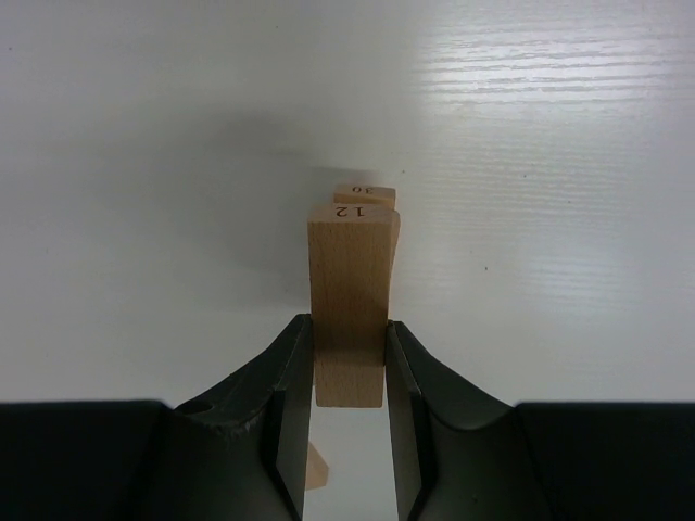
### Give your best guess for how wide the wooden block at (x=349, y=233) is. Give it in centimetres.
2.4 cm

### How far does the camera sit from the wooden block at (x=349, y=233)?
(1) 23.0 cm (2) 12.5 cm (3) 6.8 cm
(2)

